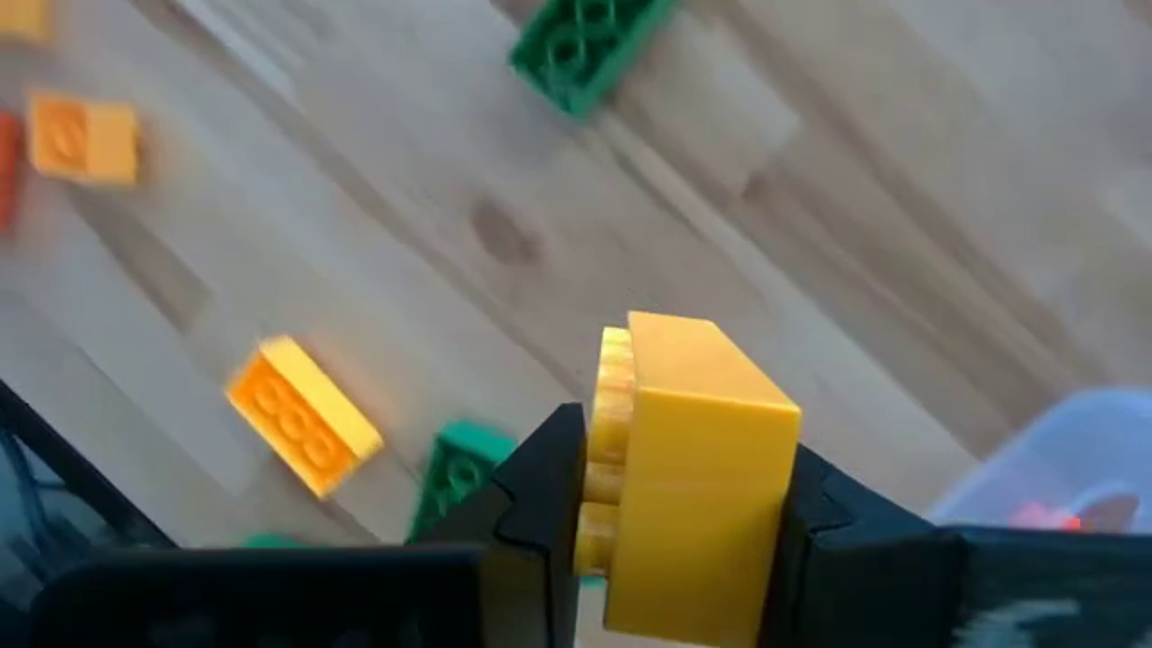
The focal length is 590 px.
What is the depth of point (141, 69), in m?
0.256
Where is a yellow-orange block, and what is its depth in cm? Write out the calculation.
Pixel: (285, 396)
Edges: (252, 361), (352, 468)
Apparent span = √((352 − 252)² + (468 − 361)²) = 146 px
True span ≈ 6.4 cm
Distance from the camera = focal length × true span / apparent span = 590 × 6.4 / 146 = 25.9 cm
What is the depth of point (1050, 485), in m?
0.219
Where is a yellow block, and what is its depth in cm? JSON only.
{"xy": [693, 416], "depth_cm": 7.2}
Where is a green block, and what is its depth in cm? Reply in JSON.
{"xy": [585, 35], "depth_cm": 19.8}
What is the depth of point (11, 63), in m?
0.268
